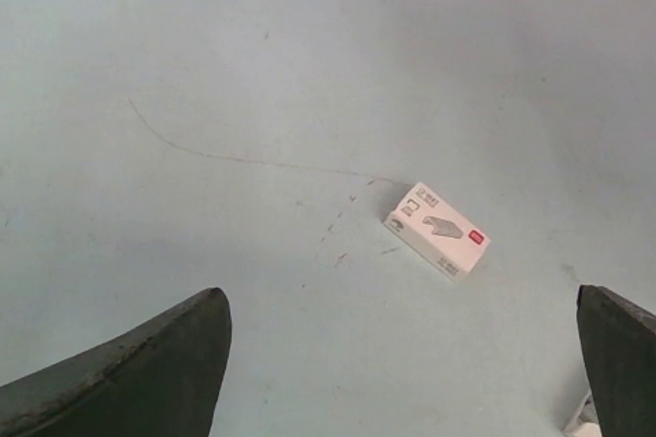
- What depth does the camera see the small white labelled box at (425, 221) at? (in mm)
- 334mm
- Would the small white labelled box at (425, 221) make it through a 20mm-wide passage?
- no
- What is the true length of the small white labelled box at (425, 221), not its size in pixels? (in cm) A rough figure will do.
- 5cm
